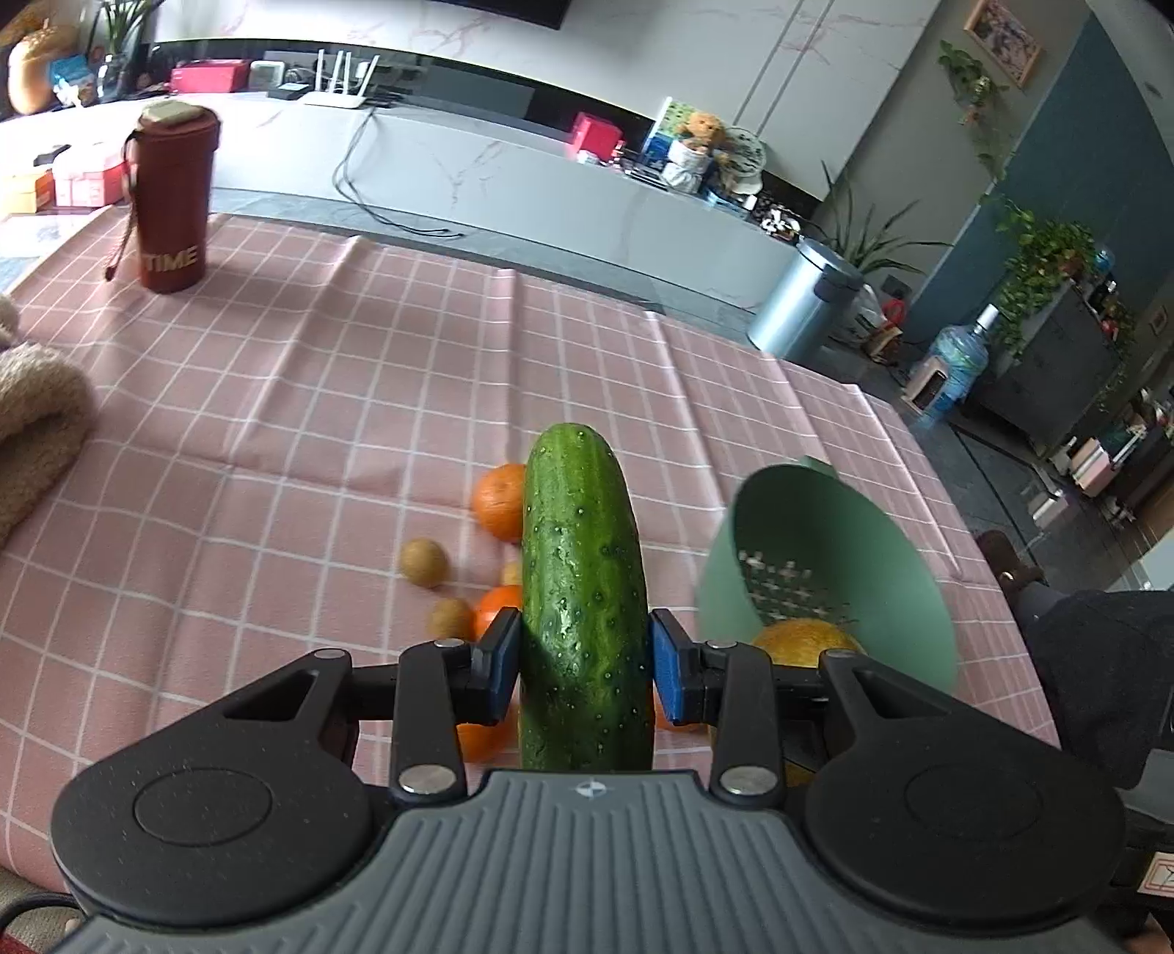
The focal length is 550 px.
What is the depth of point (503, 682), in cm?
10.8
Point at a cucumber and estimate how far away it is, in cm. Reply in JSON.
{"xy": [582, 587], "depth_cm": 14.0}
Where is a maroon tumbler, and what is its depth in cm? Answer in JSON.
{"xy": [172, 198], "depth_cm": 29.4}
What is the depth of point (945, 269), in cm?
205.0
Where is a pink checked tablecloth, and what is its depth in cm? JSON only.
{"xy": [293, 411], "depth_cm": 32.7}
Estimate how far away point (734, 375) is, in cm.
59.3
